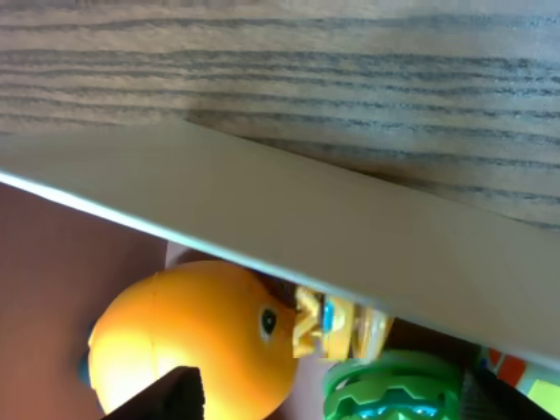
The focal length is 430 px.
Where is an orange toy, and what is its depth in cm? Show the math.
Position in the image: (194, 317)
Opposite edges: (88, 367), (295, 367)
Size in the image = 295 - 88 = 207 px
Actual size ~ 6.5 cm
Depth = focal length * actual size / size in the image = 430 * 6.5 / 207 = 13.5 cm
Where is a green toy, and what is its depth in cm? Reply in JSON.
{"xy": [390, 410], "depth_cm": 13.2}
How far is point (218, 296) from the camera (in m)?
0.133
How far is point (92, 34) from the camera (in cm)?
16.5
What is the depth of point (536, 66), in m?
0.132
